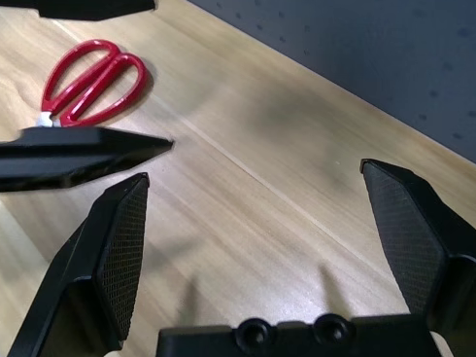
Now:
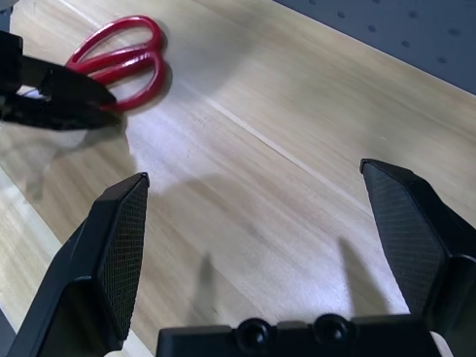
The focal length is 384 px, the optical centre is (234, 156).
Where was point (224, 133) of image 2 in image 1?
[197, 151]
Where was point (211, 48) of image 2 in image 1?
[189, 73]
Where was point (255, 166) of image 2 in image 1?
[224, 183]
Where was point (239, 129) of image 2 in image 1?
[211, 149]
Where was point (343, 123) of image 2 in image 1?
[304, 148]
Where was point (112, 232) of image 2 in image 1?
on the gripper
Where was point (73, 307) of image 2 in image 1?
on the gripper
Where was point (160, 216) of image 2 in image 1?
hidden
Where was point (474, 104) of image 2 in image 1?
[416, 138]
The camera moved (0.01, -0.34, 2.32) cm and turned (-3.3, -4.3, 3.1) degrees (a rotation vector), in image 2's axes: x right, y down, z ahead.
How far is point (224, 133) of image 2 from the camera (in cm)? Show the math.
Match in image 1: (197, 151)
Lens distortion: small
Without the rotation = (197, 151) rotated by (3.3, 4.3, -3.1) degrees = (225, 130)
Disparity in y = 130 - 133 = -3 px, too small to triangulate
Estimated depth ≈ 24.3 cm
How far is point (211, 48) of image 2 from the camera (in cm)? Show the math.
Match in image 1: (189, 73)
Lens distortion: small
Without the rotation = (189, 73) rotated by (3.3, 4.3, -3.1) degrees = (213, 52)
Disparity in y = 52 - 48 = 4 px, too small to triangulate
Estimated depth ≈ 27.5 cm
